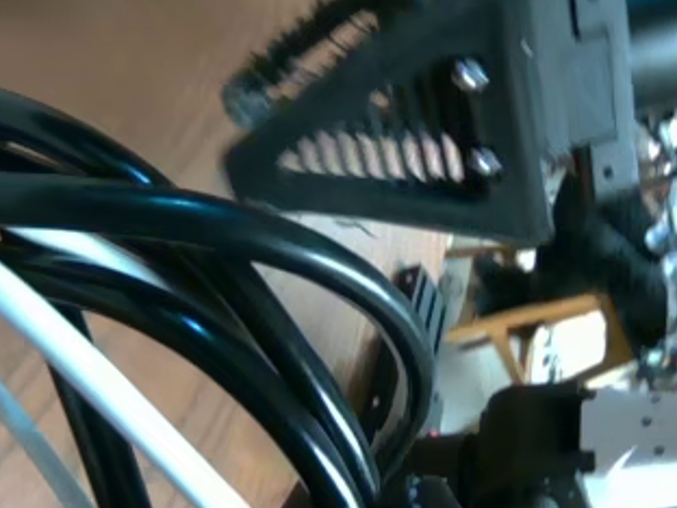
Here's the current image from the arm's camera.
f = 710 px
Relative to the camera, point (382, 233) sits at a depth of 24.5 in.
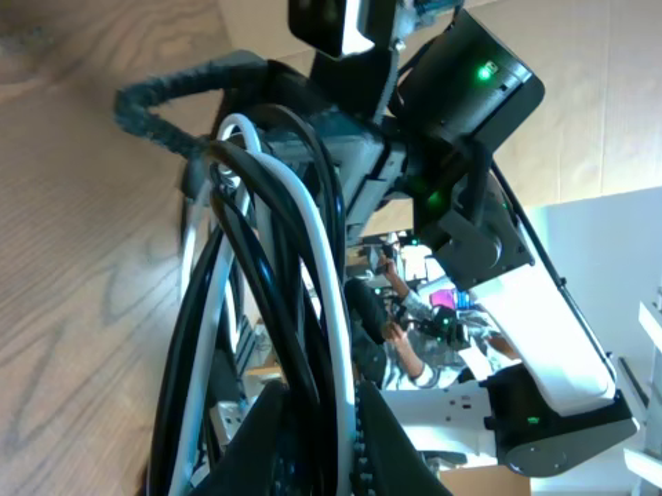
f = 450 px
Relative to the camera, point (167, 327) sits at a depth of 21.6 in.
